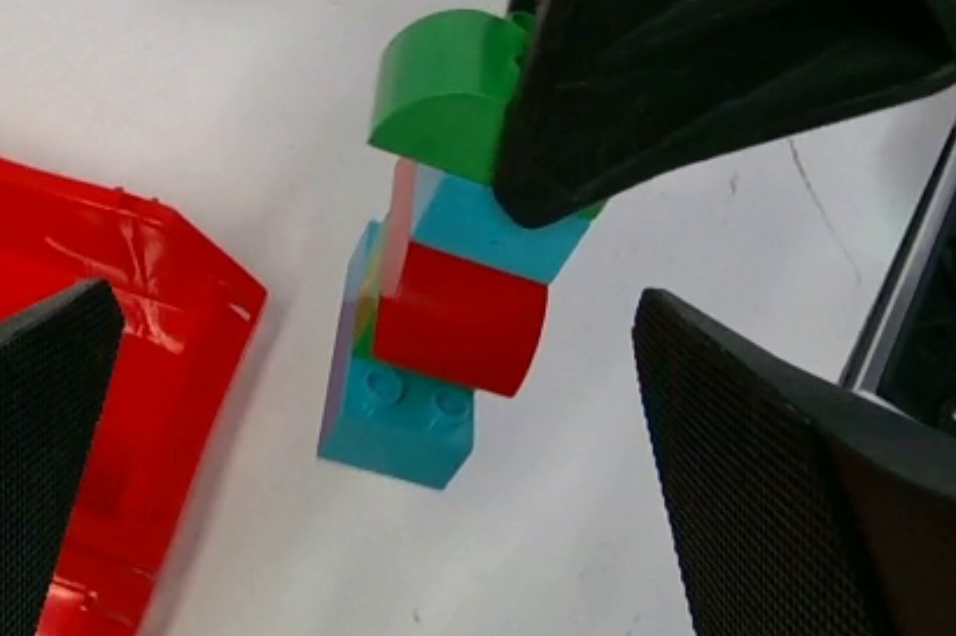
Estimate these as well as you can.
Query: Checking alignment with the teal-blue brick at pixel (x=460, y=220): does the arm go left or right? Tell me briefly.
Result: Pretty sure it's right.
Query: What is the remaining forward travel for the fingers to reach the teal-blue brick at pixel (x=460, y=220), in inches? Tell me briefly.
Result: 1.0 inches ahead.
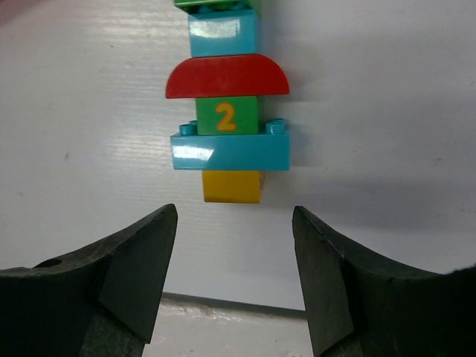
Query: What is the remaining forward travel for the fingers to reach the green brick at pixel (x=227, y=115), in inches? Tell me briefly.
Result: 1.4 inches ahead.
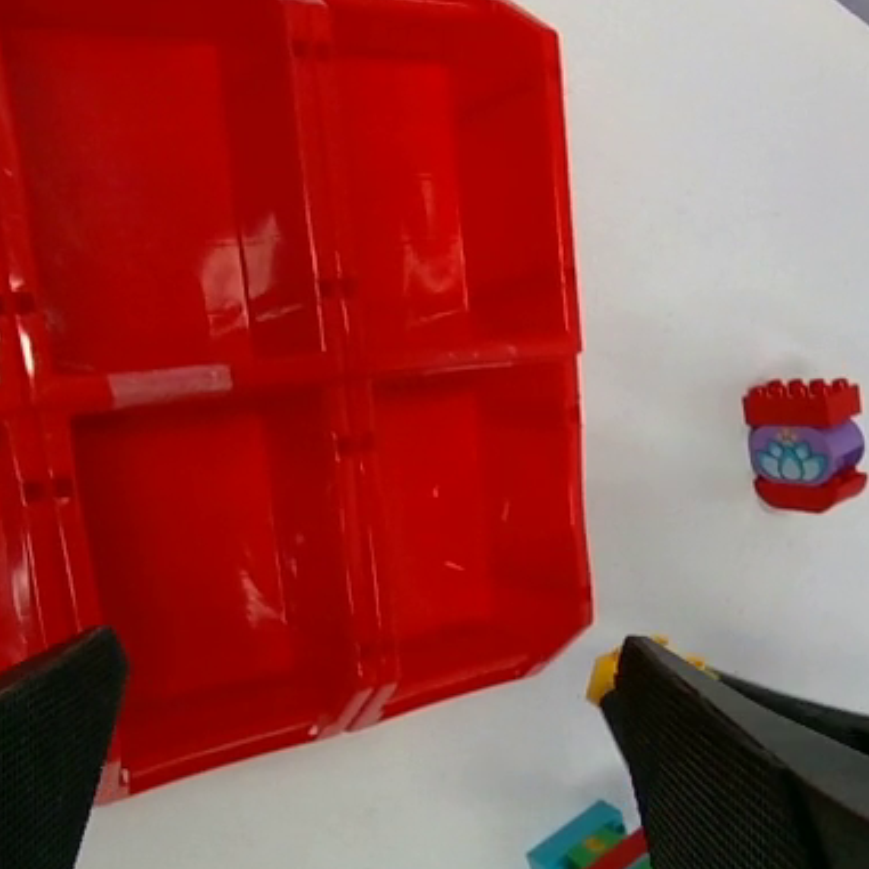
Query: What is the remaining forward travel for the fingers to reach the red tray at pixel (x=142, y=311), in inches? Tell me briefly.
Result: 9.5 inches ahead.
